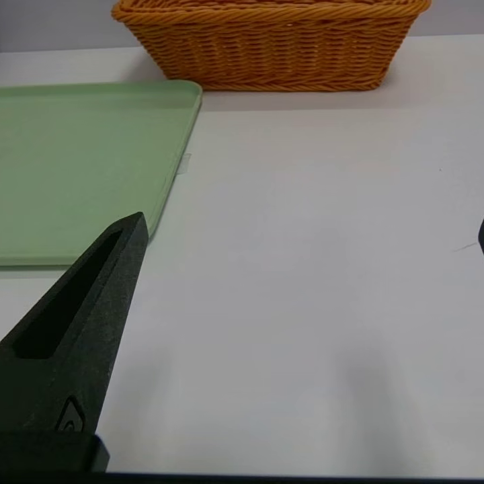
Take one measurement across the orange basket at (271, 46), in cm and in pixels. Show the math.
True span ≈ 24.0 cm
Edge pixels: (143, 46), (400, 46)
Apparent span = 400 − 143 = 257 px
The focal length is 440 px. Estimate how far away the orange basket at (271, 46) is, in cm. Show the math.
Distance from the camera = focal length × true span ÷ apparent span = 440 × 24.0 ÷ 257 = 41.1 cm
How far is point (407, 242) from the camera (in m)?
0.270
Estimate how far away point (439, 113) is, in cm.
39.7
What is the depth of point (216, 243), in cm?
27.8
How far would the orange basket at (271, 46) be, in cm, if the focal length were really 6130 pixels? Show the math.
Distance from the camera = focal length × true span ÷ apparent span = 6130 × 24.0 ÷ 257 = 572.5 cm
